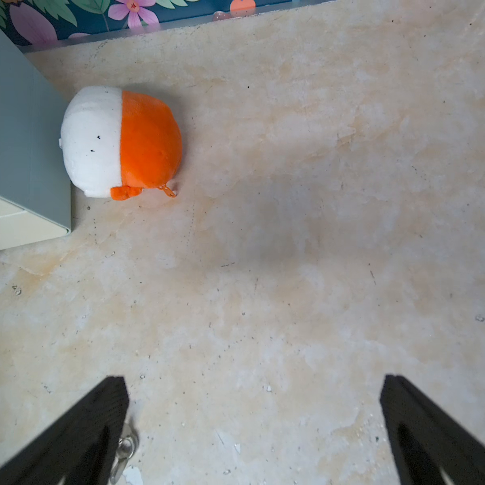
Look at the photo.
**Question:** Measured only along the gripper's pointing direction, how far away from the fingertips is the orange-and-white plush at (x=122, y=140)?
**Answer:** Looks like 156mm.

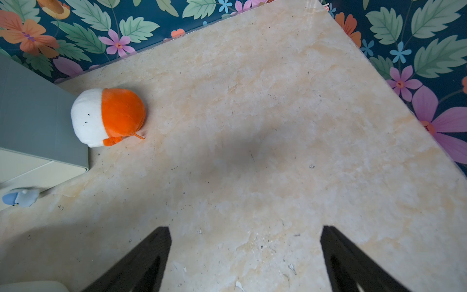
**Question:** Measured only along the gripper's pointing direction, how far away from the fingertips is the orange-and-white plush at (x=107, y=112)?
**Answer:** Looks like 171mm.

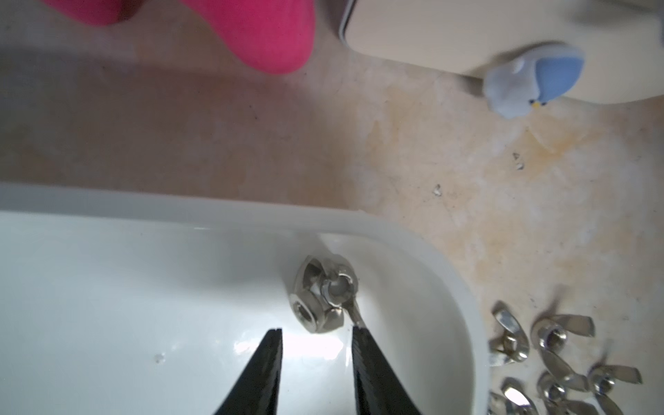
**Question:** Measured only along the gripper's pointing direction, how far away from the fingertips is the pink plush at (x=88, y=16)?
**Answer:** Looks like 56mm.

